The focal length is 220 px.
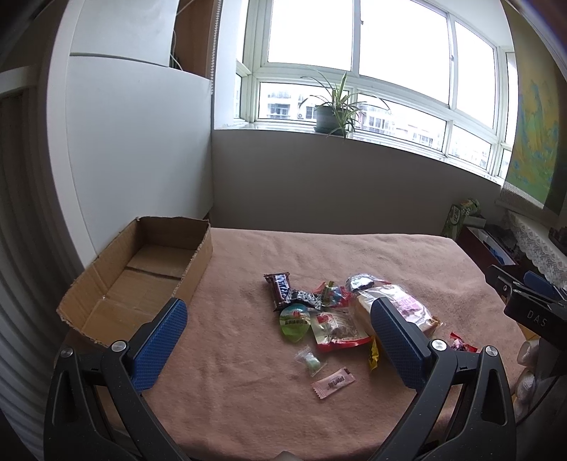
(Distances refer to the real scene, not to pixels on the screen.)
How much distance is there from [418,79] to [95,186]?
6.371ft

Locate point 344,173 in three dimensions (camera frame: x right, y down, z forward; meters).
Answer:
(0.246, -0.241, 0.783)

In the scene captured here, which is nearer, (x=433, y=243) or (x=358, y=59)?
(x=433, y=243)

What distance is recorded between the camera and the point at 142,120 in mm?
336

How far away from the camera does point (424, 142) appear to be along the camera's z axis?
4.341 ft

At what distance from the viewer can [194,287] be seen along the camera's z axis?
0.989 feet

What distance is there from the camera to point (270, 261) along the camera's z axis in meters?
0.38

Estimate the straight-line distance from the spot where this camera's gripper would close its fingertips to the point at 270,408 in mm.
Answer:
150

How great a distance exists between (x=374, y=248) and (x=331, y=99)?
2.226 feet

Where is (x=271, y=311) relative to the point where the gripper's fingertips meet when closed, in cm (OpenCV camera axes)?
(-1.1, 7.0, 16.1)

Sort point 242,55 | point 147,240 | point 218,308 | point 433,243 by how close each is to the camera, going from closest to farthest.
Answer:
point 218,308 → point 147,240 → point 433,243 → point 242,55

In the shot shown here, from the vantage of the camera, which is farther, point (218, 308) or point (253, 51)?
point (253, 51)

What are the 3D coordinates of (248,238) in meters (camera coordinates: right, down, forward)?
(-0.062, 0.004, 0.436)

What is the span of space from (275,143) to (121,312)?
70.6cm

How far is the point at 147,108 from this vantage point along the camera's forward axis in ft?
1.13

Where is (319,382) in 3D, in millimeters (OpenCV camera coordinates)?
(45, 163, 202)

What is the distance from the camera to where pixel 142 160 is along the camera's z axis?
37.4 cm

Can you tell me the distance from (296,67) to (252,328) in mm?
1534

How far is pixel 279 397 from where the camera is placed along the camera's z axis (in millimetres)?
187

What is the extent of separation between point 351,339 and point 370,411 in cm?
10.0

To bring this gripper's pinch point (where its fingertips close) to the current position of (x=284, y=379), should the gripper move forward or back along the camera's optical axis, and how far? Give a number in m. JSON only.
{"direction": "forward", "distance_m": 0.075}

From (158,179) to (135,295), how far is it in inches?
11.62

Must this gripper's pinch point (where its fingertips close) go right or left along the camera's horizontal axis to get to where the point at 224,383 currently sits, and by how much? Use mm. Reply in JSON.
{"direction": "left", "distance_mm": 61}

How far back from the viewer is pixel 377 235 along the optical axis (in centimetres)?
47.0

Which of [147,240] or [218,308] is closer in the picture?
[218,308]

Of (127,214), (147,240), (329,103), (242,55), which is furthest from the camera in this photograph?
(242,55)

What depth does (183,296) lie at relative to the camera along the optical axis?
0.25 metres
